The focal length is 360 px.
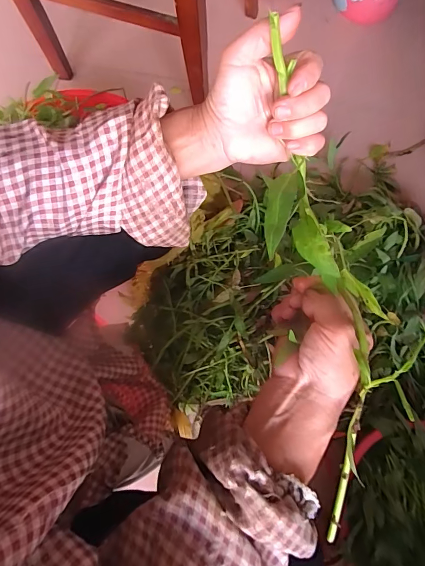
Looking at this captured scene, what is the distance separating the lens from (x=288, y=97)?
0.833 ft

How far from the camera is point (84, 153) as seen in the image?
0.852 ft

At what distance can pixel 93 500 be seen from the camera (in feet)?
1.18

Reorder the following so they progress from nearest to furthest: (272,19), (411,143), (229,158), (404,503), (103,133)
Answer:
(272,19)
(103,133)
(229,158)
(404,503)
(411,143)

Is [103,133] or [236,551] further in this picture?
[103,133]

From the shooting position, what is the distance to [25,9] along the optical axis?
673mm

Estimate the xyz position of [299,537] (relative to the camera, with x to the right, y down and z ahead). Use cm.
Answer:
(5.3, 15.0, 23.9)

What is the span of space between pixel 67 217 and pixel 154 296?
415 mm

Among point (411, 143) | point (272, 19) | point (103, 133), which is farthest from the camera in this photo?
point (411, 143)

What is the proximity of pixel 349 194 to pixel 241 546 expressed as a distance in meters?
0.71

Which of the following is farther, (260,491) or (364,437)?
(364,437)

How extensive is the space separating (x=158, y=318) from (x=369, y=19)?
93.5 cm

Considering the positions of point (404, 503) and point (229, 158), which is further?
point (404, 503)

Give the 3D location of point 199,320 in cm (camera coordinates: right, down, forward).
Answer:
(-2.2, 5.8, 62.8)

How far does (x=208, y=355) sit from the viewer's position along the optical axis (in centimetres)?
64.7

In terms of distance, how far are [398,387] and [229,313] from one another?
32.8 centimetres

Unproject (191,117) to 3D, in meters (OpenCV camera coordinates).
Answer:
(-0.017, -0.136, 0.279)

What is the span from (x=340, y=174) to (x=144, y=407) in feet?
2.13

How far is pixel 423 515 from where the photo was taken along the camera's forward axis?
1.854ft

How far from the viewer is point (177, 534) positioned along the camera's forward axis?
252 mm

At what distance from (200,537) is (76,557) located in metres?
0.08

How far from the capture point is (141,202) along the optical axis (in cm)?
28.3

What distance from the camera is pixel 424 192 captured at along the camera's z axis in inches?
31.32
